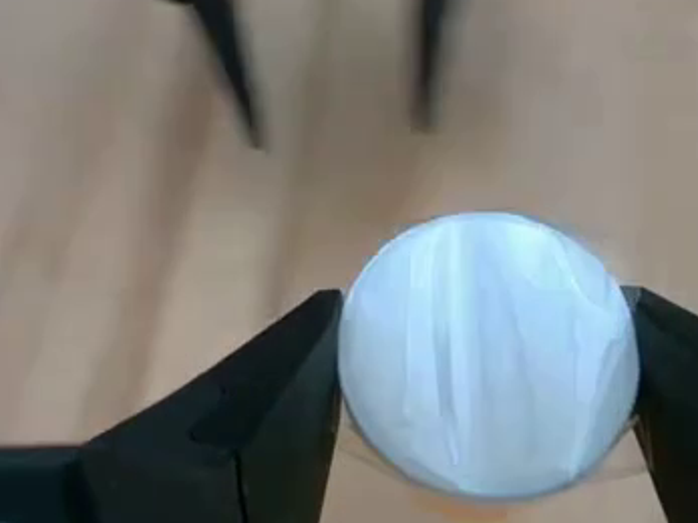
- the orange white-capped medicine bottle aperture needed (mm): 43
